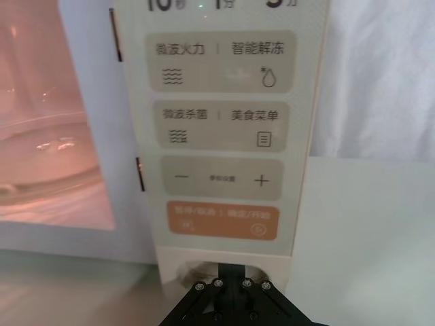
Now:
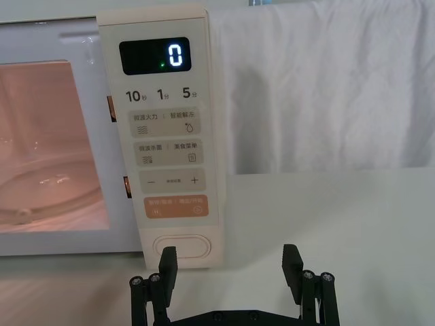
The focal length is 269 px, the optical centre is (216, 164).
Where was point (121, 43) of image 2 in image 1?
out of view
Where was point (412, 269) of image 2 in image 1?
out of view
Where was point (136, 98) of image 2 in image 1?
[164, 5]
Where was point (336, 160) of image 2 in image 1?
[414, 146]
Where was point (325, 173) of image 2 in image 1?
[409, 164]
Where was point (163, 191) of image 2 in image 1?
[202, 194]
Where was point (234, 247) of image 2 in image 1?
[292, 269]
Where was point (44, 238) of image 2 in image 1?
[26, 230]
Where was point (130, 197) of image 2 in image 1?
[144, 190]
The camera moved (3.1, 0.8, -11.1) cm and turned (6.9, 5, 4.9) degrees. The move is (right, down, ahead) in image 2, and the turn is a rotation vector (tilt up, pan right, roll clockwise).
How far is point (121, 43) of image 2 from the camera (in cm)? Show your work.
Match in image 1: out of view, so can't triangulate
Depth ≈ 19.7 cm
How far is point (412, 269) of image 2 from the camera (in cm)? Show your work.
Match in image 1: out of view, so can't triangulate
Depth ≈ 27.8 cm
